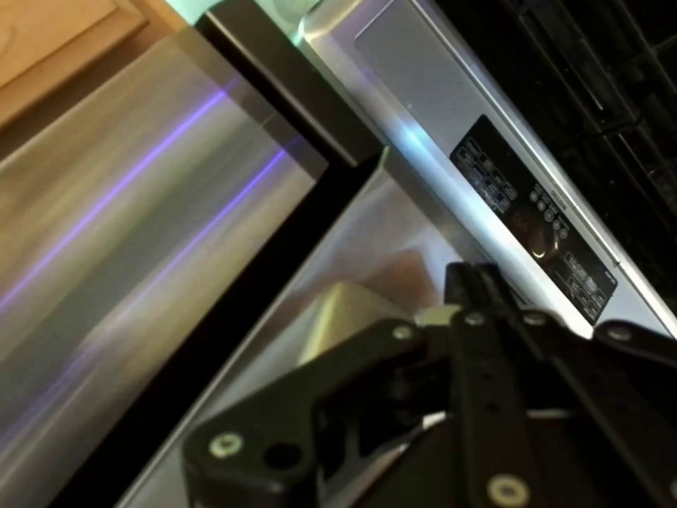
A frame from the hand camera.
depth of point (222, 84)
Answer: Estimated at 0.200 metres.
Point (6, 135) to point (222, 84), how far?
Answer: 0.107 metres or so.
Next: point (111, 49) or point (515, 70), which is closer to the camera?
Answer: Point (111, 49) is nearer.
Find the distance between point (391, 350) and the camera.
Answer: The depth is 0.114 metres.
